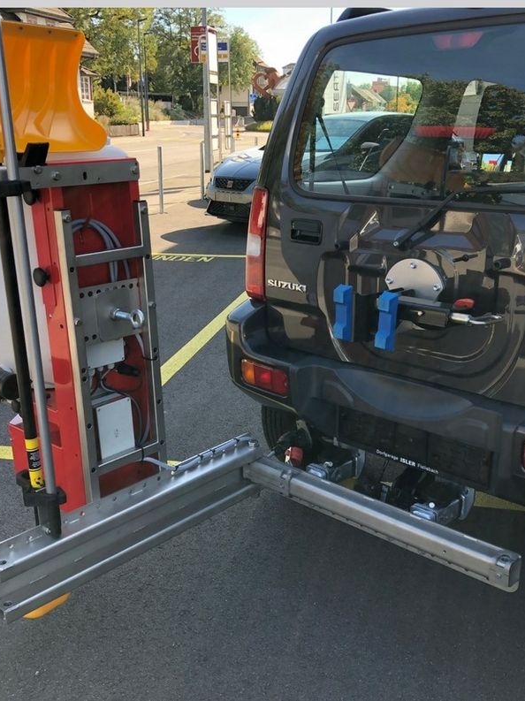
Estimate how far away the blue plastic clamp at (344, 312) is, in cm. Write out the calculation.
Edges: (343, 284), (343, 341)
True size ≈ 21.5 cm
Apparent size = 341 - 284 = 57 px
Focal length ≈ 720 px
Distance = focal length · true size / apparent size = 720 · 21.5 / 57 = 271.6 cm
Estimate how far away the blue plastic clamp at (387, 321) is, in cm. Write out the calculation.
Edges: (388, 291), (384, 350)
True size ≈ 21.3 cm
Apparent size = √((388 - 384)² + (350 - 291)²) = 59 px
Distance = focal length · true size / apparent size = 720 · 21.3 / 59 = 259.9 cm
